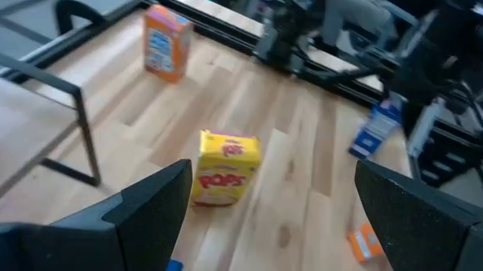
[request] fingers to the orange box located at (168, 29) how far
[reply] 40.8 centimetres.
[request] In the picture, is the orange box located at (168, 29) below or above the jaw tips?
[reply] Above.
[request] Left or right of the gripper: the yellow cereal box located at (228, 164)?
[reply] Left.
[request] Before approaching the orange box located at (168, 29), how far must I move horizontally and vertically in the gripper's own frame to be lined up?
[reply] Left by 15.3 centimetres; up by 5.8 centimetres.
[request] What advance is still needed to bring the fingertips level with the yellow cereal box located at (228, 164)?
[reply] 17.9 centimetres.
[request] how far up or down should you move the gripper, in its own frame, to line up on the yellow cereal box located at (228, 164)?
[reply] Down by 9.2 centimetres.
